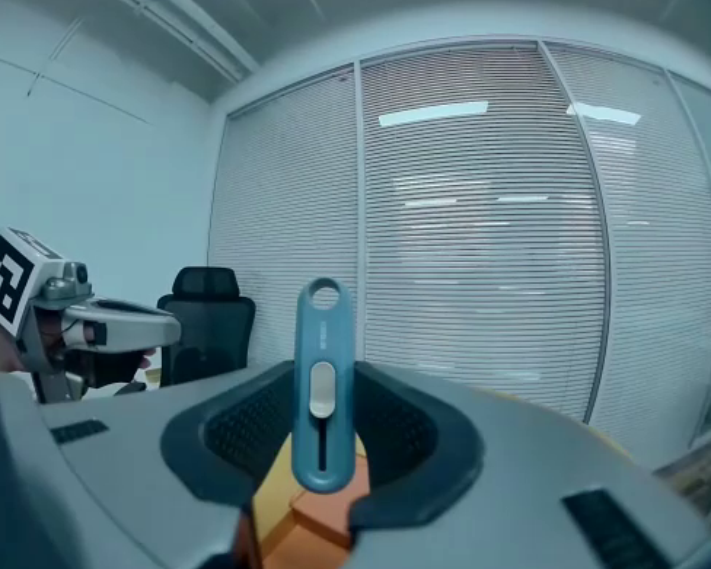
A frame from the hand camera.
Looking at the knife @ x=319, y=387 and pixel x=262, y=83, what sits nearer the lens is the knife @ x=319, y=387.
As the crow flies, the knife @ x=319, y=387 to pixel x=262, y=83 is 1999 millimetres.
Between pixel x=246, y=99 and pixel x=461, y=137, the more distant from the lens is pixel x=246, y=99.
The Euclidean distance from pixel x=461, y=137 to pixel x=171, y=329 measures 1174 millimetres.
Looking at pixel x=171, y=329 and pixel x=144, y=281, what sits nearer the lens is pixel x=171, y=329.
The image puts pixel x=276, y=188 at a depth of 1156 millimetres.
